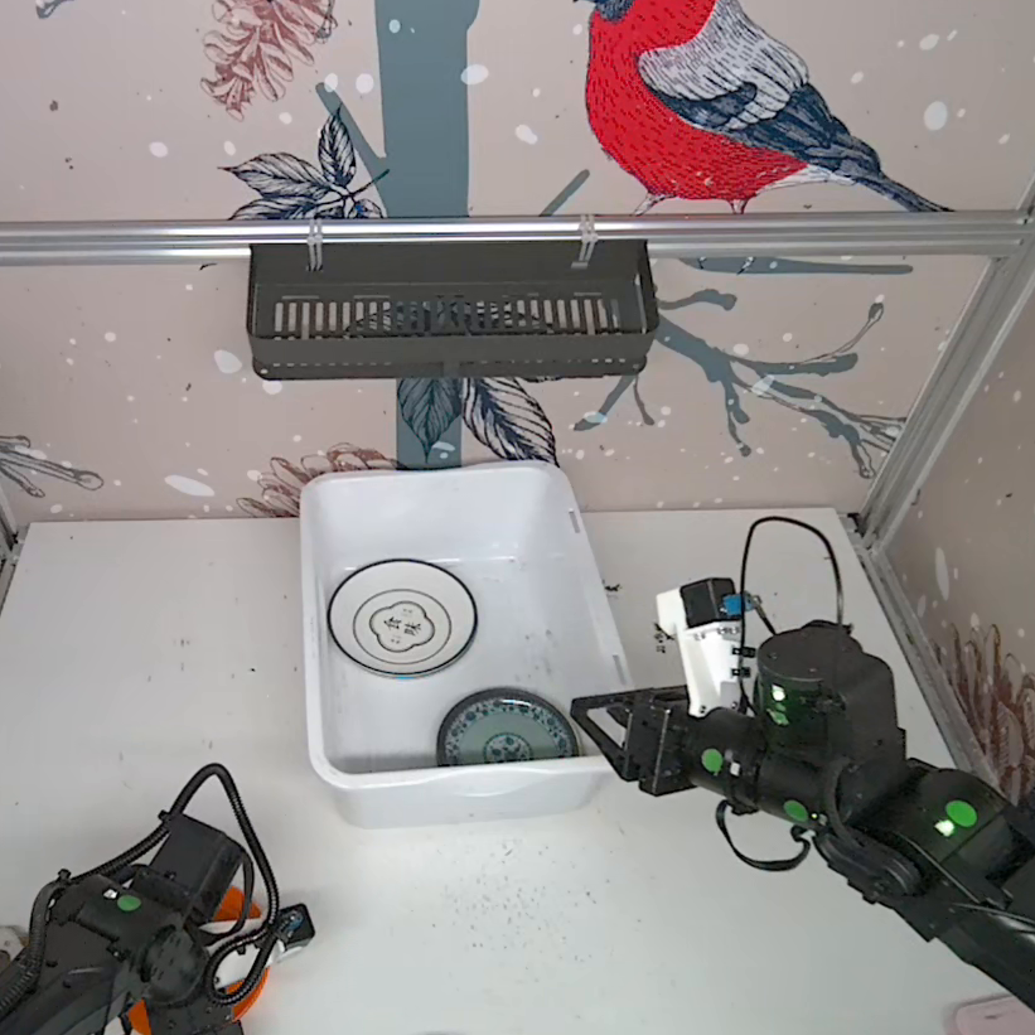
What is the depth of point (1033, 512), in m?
0.944
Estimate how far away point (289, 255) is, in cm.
93.0
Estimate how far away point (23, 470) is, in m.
1.204
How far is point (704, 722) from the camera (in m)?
0.615
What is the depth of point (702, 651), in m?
0.632
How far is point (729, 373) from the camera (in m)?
1.105
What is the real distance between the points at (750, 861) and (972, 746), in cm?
63.3
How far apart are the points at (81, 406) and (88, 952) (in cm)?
74.7
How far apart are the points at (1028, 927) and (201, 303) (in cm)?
91.7
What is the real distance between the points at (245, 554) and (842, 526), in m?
0.808
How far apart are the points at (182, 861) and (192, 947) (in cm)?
6.3
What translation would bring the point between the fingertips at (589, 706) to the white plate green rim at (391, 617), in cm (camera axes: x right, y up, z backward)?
-15.4, 6.5, -39.9
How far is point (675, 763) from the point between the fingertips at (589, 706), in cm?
10.3
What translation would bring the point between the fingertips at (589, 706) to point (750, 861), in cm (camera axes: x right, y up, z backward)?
8.4, -9.1, 10.5
